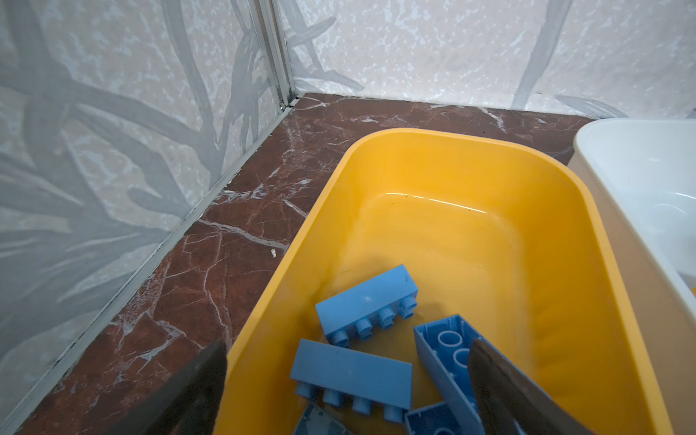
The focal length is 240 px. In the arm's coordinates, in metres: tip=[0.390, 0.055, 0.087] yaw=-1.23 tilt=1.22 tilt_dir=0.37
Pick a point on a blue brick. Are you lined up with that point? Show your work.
Blue brick: pixel (363, 376)
Spot straight below the gripper: (351, 384)
Offset right in the image ≈ 0.006 m
Offset up in the image ≈ 0.003 m
Image right, in the arm's axes = (cos(yaw), sin(yaw)) = (cos(-1.23), sin(-1.23)) = (0.334, -0.942)
Image up, in the arm's axes = (-sin(yaw), cos(yaw)) = (0.942, 0.334)
Move = offset right × image right + offset up × image up = 0.006 × (0.334, -0.942) + 0.003 × (0.942, 0.334) = (0.005, -0.005) m
Target = tip + move = (0.390, 0.055) + (0.005, -0.005) = (0.395, 0.050) m
Length of the move = √(0.005² + (-0.005)²) = 0.007 m
Lined up (within 0.02 m)? 0.007 < 0.02, so yes
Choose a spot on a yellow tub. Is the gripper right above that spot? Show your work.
Yellow tub: pixel (469, 209)
Spot straight below the gripper: (351, 384)
Offset right in the image ≈ 0.114 m
Offset up in the image ≈ 0.133 m
Image right, in the arm's axes = (cos(yaw), sin(yaw)) = (cos(-1.23), sin(-1.23)) = (0.334, -0.942)
Image up, in the arm's axes = (-sin(yaw), cos(yaw)) = (0.942, 0.334)
Move = offset right × image right + offset up × image up = 0.114 × (0.334, -0.942) + 0.133 × (0.942, 0.334) = (0.163, -0.063) m
Target = tip + move = (0.390, 0.055) + (0.163, -0.063) = (0.553, -0.008) m
Length of the move = √(0.163² + (-0.063)²) = 0.175 m
Lined up (within 0.02 m)? 0.175 ≥ 0.02, so no
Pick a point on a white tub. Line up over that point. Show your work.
White tub: pixel (634, 159)
Spot straight below the gripper: (351, 384)
Offset right in the image ≈ 0.253 m
Offset up in the image ≈ 0.150 m
Image right, in the arm's axes = (cos(yaw), sin(yaw)) = (cos(-1.23), sin(-1.23)) = (0.334, -0.942)
Image up, in the arm's axes = (-sin(yaw), cos(yaw)) = (0.942, 0.334)
Move = offset right × image right + offset up × image up = 0.253 × (0.334, -0.942) + 0.150 × (0.942, 0.334) = (0.226, -0.188) m
Target = tip + move = (0.390, 0.055) + (0.226, -0.188) = (0.616, -0.133) m
Length of the move = √(0.226² + (-0.188)²) = 0.294 m
Already lined up (within 0.02 m)? 0.294 ≥ 0.02, so no
